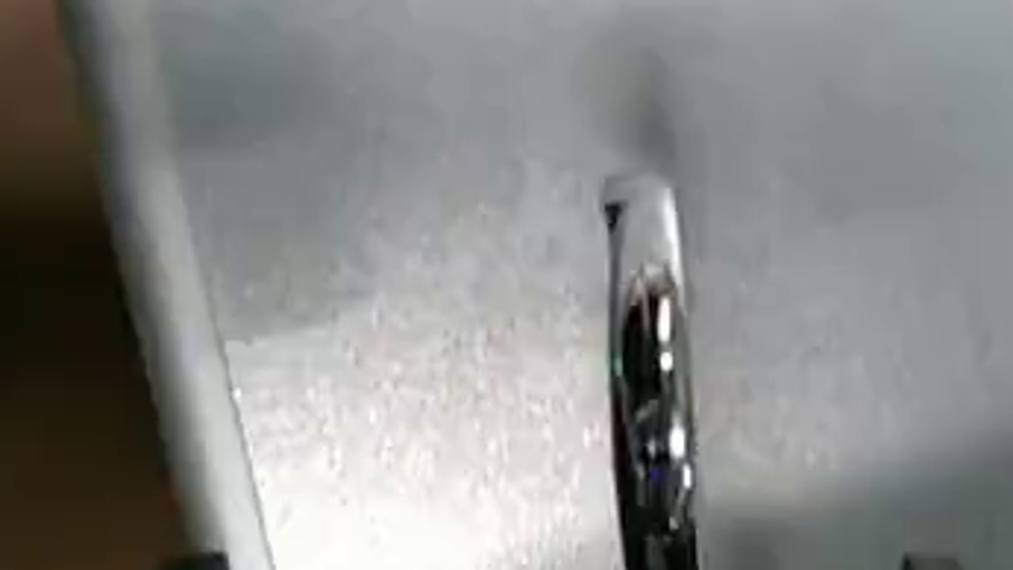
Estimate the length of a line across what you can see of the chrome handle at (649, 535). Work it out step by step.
Actual size ≈ 1.1 cm
Edges: (619, 539), (698, 531)
Size in the image = sqrt((698 - 619)^2 + (539 - 531)^2) = 79 px
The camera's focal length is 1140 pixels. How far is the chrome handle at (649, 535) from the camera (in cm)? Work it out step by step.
Distance = focal length * actual size / size in the image = 1140 * 1.1 / 79 = 15.9 cm
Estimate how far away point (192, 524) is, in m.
0.178
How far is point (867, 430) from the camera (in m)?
0.193
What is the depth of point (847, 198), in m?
0.181
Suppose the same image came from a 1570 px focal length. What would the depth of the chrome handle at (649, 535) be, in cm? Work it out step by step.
Distance = focal length * actual size / size in the image = 1570 * 1.1 / 79 = 21.9 cm
